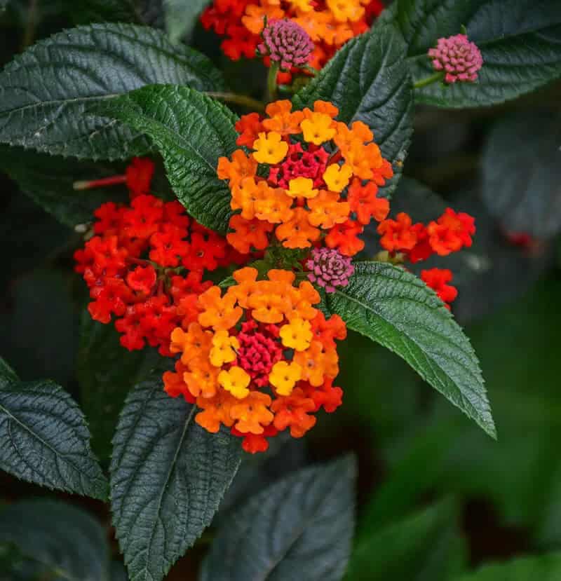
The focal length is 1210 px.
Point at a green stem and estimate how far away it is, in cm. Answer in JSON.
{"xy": [238, 99], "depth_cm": 26.0}
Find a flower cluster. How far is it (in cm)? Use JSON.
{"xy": [149, 265], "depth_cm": 23.8}
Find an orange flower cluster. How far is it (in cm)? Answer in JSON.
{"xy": [257, 358], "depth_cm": 21.6}
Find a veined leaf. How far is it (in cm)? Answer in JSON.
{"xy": [370, 90], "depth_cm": 24.5}
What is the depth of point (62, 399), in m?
0.234
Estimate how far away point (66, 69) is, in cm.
24.3
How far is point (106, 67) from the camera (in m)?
0.246
